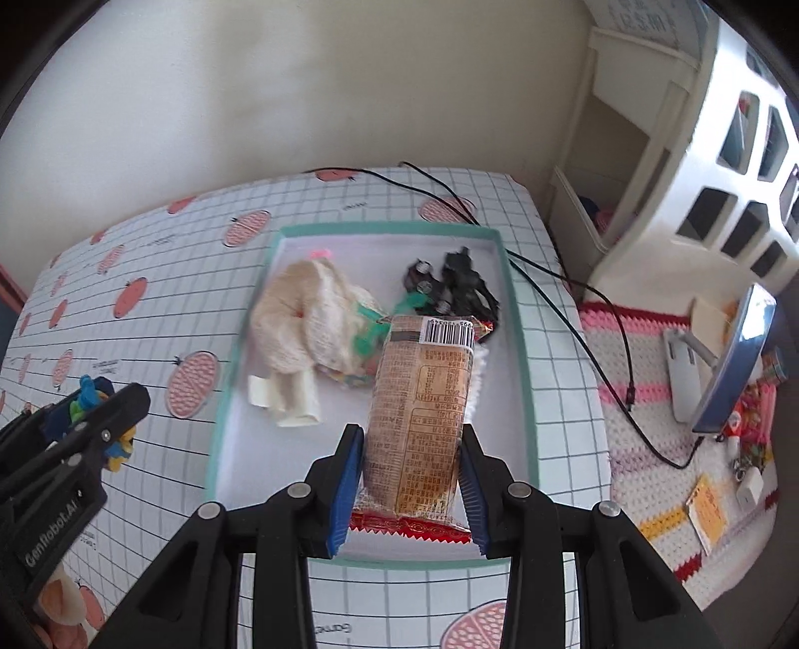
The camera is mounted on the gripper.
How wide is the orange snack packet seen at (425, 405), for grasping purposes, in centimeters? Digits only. 3.4
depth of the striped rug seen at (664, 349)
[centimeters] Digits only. 25.0
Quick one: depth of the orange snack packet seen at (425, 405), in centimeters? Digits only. 10.8
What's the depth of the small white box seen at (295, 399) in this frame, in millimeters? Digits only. 201
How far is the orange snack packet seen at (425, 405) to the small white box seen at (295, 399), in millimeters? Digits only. 127
